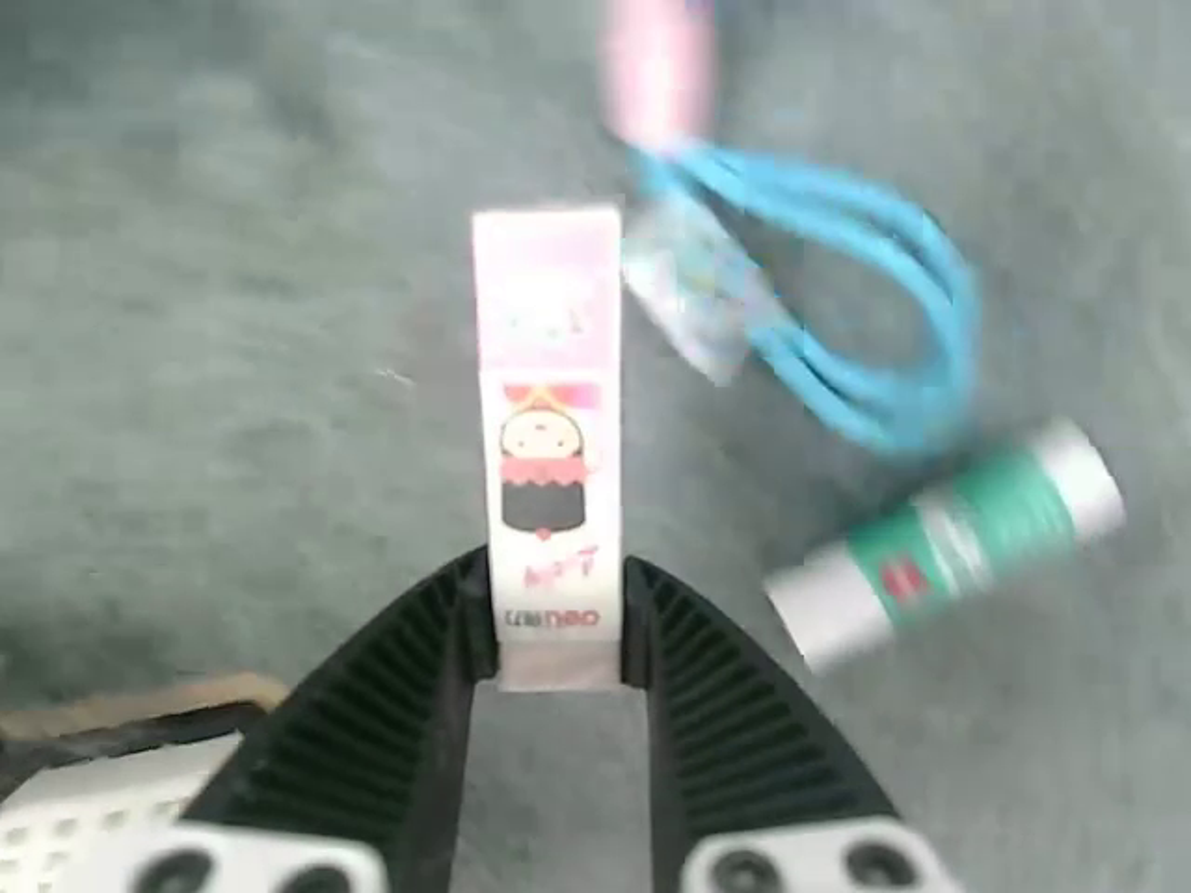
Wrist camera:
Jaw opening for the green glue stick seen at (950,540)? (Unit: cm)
2.7

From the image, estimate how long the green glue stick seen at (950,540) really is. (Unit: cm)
8.3

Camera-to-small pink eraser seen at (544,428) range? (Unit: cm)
11.3

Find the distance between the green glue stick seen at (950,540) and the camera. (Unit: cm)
19.5

